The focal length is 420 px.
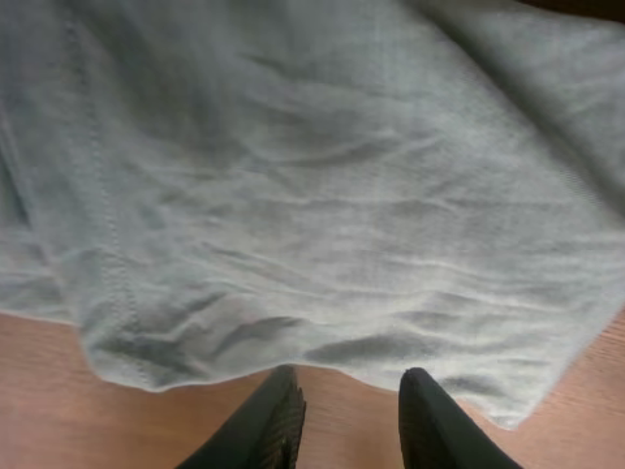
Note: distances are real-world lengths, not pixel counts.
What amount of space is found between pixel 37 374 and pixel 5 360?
0.052 ft

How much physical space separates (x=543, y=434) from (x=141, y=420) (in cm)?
22.0

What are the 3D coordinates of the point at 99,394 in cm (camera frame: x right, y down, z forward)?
(-11.2, 8.5, 23.3)

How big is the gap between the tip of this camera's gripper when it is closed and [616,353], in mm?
156

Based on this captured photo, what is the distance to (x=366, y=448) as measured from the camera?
23.7 centimetres

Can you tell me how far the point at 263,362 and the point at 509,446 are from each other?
0.154 m

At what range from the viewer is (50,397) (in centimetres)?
24.0

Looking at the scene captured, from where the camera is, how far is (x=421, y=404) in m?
0.072

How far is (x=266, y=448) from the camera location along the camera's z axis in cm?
6.4

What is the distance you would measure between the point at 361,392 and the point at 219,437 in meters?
0.159

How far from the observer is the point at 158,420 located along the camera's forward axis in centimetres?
24.1

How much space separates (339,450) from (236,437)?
20.3 centimetres

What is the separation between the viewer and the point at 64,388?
0.767ft

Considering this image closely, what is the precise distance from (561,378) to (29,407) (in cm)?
28.1

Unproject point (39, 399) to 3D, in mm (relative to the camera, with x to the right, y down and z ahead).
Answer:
(-148, 90, 241)

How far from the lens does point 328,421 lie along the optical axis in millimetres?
227

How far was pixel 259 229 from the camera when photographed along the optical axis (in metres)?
0.133

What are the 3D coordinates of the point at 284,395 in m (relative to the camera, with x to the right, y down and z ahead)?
(-0.005, 0.029, 0.078)

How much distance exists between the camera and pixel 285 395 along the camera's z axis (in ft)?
0.256
